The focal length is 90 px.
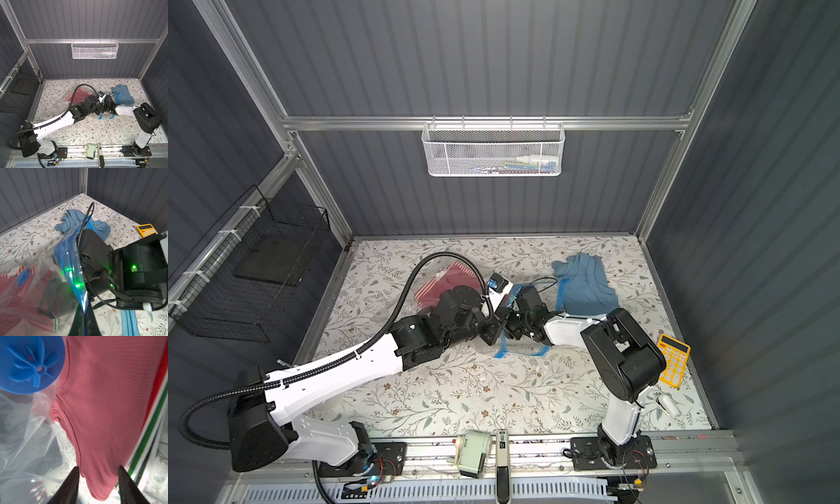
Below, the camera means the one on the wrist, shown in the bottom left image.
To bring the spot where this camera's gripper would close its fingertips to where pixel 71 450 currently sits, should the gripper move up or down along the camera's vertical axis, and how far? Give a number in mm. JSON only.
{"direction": "down", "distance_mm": 54}

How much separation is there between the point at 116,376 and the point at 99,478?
4.47 inches

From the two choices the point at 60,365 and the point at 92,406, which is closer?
the point at 60,365

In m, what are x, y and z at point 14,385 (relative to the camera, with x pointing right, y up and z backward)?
(-0.048, 0.022, -0.075)

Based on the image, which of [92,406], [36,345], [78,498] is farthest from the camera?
[78,498]

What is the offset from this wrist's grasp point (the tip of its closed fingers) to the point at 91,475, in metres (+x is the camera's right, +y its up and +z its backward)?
(-0.006, -0.023, -0.038)

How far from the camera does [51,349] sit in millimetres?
74

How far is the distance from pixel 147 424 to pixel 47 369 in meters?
0.090

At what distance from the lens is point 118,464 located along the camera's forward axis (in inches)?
3.69

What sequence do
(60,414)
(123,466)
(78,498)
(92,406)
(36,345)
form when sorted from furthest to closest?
(78,498), (60,414), (92,406), (123,466), (36,345)

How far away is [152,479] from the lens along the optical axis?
0.096m

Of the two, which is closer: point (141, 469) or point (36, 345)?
point (36, 345)

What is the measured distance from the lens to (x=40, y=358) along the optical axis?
7.1cm

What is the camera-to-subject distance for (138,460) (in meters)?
0.083

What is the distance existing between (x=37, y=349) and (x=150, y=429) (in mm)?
101

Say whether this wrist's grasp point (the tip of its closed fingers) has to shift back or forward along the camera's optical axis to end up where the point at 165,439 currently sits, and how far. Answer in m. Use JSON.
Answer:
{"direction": "back", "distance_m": 0.019}

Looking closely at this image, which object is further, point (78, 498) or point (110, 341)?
point (78, 498)

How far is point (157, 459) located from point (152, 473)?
20 mm

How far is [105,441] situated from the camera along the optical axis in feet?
0.350

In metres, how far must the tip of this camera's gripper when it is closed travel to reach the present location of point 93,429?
0.046

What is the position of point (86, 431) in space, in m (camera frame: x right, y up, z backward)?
(0.005, -0.015, -0.134)

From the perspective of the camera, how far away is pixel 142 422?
0.233ft

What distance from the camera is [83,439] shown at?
14.6 centimetres

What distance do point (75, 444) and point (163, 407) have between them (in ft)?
0.441

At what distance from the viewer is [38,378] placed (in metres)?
0.076

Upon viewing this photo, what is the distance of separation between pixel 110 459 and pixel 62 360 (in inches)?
3.99

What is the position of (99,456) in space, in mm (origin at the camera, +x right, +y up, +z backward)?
(20, -44, -118)
